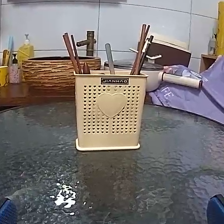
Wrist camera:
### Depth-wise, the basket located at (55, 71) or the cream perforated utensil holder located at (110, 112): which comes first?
the cream perforated utensil holder

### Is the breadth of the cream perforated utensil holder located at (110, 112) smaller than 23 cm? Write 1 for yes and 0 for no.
1

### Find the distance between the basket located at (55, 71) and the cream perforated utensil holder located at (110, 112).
58.6 cm

